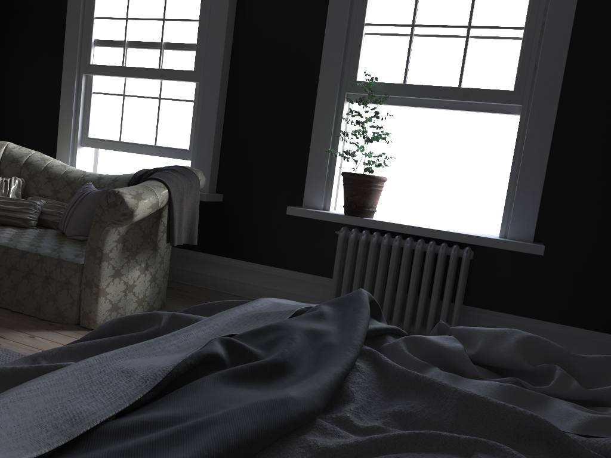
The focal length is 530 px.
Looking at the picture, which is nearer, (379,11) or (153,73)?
(379,11)

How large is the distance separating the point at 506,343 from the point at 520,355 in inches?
2.6

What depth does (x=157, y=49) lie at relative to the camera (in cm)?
501

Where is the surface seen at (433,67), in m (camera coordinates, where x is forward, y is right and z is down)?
(4.12, 1.00, -1.34)

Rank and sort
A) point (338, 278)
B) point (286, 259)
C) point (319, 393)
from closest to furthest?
point (319, 393) → point (338, 278) → point (286, 259)

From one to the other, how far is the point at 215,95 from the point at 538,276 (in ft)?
10.2

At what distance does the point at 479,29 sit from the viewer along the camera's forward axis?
398 cm

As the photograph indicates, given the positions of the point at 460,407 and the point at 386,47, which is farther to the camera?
the point at 386,47

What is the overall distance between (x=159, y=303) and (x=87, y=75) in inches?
107

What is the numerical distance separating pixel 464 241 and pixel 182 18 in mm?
3251

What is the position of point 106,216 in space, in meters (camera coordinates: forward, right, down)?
(3.36, -1.26, -0.15)

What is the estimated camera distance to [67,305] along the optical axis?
11.6 ft

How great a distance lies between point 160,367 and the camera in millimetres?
1154

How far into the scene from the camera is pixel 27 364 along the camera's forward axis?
4.39 feet

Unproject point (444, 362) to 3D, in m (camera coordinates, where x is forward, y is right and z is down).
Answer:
(1.51, 0.40, 0.35)

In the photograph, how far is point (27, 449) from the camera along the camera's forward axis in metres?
0.78

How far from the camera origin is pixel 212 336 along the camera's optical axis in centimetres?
153

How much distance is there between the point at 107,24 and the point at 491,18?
3584 mm

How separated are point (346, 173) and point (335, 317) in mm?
2675

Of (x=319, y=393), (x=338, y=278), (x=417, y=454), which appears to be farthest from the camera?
(x=338, y=278)

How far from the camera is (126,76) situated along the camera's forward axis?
512cm

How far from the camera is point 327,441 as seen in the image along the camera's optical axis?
3.31ft
